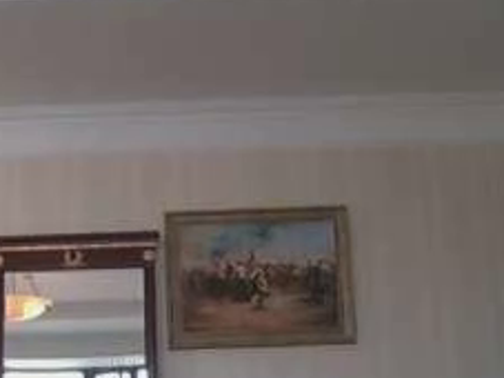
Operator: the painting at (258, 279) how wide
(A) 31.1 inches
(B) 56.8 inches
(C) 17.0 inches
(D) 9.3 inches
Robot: A
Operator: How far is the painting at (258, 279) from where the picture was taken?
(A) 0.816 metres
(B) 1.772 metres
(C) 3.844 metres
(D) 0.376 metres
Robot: C
